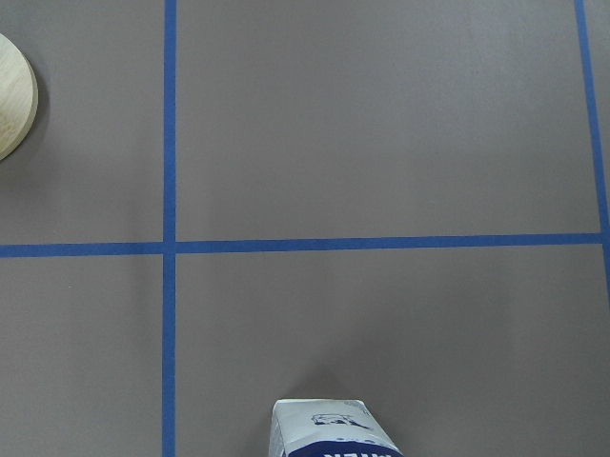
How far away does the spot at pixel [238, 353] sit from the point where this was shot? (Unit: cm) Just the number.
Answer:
36.8
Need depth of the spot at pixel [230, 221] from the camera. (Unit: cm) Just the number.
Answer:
37.9
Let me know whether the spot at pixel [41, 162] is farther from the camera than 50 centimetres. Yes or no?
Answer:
no
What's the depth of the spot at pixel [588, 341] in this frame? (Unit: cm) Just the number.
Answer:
40.5
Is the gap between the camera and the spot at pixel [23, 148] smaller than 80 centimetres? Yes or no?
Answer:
yes
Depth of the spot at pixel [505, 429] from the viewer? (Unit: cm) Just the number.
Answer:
38.6
